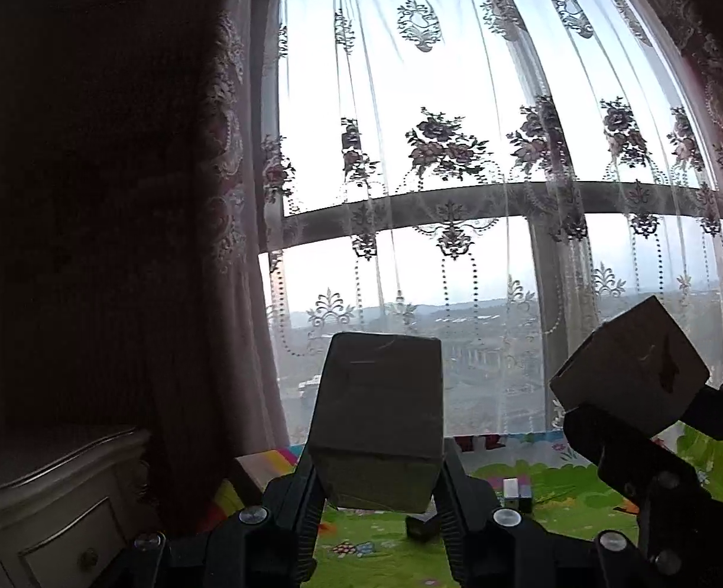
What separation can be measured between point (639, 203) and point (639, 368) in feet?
2.558

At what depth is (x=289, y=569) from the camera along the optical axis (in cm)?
6.1

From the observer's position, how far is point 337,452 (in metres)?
0.085

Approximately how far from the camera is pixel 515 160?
74.8 centimetres

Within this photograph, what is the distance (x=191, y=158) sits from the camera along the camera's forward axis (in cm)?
59.4

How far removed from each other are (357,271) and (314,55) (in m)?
0.623

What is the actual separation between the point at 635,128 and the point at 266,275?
934mm

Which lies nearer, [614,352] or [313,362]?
[614,352]

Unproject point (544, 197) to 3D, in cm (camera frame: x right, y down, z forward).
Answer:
(40.1, -22.7, 72.2)

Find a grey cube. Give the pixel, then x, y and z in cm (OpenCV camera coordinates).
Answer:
(378, 422), at (0.4, 3.3, 9.0)

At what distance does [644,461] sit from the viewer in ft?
0.254

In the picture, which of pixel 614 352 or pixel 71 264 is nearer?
pixel 614 352

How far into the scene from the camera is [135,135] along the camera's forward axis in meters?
0.616

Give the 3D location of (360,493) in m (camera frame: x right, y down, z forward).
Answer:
(-0.001, 0.058, 0.096)

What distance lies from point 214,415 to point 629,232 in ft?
3.047

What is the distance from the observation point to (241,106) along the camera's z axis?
698mm

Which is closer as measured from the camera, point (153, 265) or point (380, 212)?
point (153, 265)

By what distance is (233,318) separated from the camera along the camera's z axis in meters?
0.583
